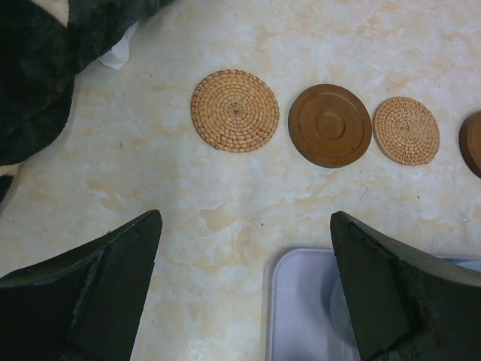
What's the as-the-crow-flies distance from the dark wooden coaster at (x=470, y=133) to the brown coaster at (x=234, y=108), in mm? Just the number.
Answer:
325
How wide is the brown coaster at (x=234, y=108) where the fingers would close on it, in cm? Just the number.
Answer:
10.5
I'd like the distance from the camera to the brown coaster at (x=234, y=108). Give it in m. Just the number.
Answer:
0.353
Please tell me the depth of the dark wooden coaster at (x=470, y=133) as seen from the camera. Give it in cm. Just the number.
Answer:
39.9
